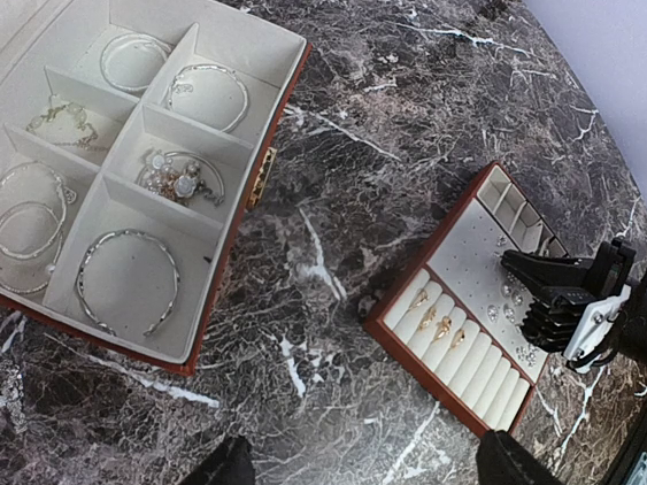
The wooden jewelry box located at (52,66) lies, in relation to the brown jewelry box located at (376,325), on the left side of it in the image.
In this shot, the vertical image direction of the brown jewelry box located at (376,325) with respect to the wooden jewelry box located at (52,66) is down.
